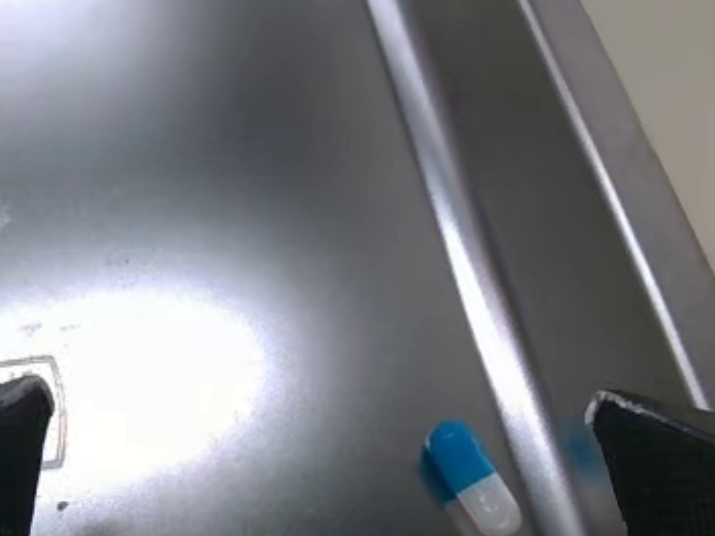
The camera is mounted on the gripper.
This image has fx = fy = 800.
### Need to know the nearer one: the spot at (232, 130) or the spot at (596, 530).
The spot at (596, 530) is nearer the lens.

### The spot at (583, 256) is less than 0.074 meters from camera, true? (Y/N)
N

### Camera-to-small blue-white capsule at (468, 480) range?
Its depth is about 0.124 meters.

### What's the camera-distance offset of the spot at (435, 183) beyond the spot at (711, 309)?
The spot at (435, 183) sits 0.029 meters further back.

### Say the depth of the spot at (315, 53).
0.170 meters from the camera.

